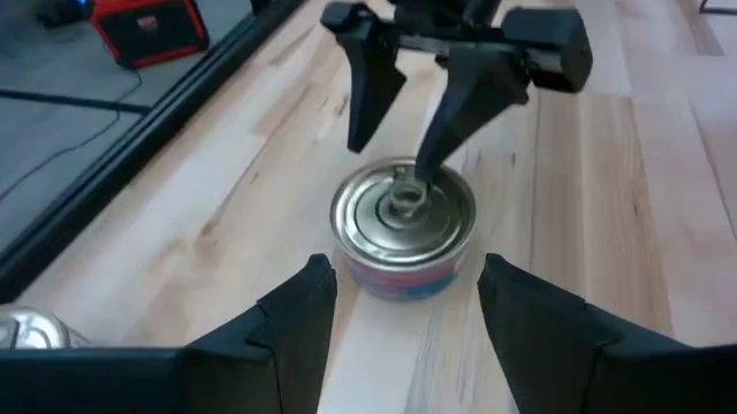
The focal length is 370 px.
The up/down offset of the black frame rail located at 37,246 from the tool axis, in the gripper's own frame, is 59 millimeters down.
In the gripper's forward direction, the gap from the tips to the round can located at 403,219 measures 101 millimeters.
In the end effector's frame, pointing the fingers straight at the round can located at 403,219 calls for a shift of 7 millimeters right and 21 millimeters down.
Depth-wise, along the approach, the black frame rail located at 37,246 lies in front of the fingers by 143 millimeters.
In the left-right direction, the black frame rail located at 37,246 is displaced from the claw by 251 millimeters left.
